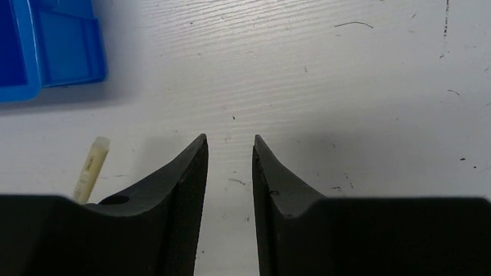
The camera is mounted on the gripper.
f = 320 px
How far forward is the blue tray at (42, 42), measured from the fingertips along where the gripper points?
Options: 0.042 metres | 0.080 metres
0.080 metres

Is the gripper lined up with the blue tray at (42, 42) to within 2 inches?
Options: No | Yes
No

